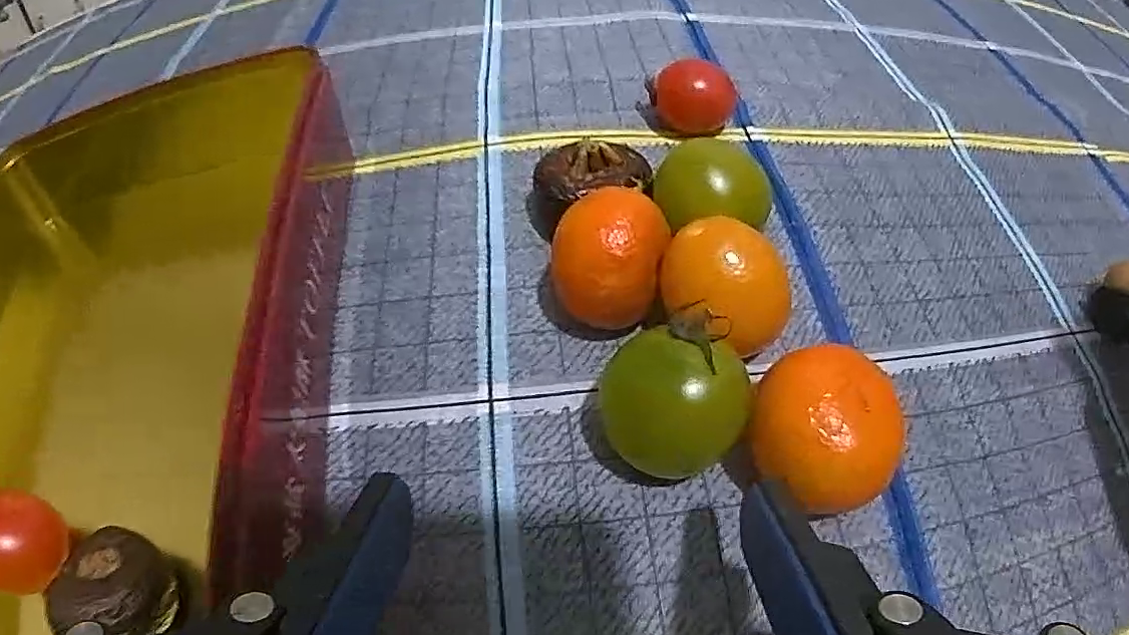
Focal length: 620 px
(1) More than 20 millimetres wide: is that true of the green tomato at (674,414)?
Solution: Yes.
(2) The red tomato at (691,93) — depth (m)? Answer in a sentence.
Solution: The distance from the camera to the red tomato at (691,93) is 0.214 metres.
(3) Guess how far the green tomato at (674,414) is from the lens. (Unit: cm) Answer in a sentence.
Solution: The green tomato at (674,414) is at a depth of 13.0 centimetres.
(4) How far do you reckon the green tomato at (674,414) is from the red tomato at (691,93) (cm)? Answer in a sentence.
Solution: The straight-line distance between the green tomato at (674,414) and the red tomato at (691,93) is 13.6 centimetres.
